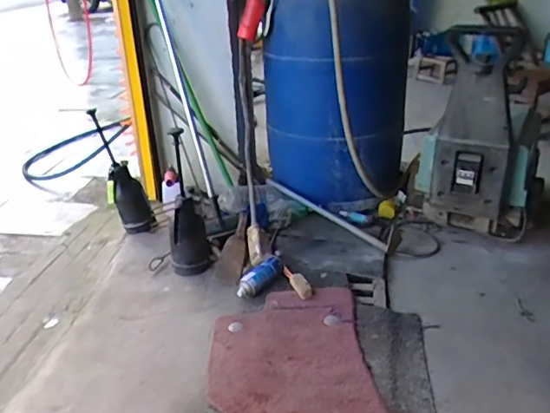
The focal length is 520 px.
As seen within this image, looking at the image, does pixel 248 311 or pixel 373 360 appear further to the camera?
pixel 248 311

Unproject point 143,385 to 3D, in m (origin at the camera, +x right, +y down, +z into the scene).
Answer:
(-0.346, 0.472, 1.372)

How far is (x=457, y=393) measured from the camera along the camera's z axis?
1.285 meters

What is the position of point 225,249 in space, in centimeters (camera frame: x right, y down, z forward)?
(-18.2, 15.9, 192.9)

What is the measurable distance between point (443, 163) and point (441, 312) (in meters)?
0.547

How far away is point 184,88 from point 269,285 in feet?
2.840

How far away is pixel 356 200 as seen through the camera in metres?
2.162

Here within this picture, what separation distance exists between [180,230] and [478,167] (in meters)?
1.009

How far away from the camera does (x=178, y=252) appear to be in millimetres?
1751

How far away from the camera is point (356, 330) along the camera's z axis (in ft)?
4.848

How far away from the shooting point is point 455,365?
1363 millimetres

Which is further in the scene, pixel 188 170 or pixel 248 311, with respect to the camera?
pixel 188 170

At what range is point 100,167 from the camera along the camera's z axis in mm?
2684

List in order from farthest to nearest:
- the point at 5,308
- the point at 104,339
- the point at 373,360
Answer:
1. the point at 5,308
2. the point at 104,339
3. the point at 373,360

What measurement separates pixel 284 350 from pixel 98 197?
1531 millimetres

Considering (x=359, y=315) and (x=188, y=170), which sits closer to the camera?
(x=359, y=315)

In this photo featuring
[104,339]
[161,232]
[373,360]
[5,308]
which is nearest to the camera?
[373,360]

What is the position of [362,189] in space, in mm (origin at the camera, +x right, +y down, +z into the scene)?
(359, -70, 2142)

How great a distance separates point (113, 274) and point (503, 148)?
136.3 centimetres

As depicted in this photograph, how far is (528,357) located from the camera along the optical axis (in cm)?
138.9

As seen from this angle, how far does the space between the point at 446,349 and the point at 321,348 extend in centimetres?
33.8

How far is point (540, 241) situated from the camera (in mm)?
1790

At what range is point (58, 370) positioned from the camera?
1426 millimetres
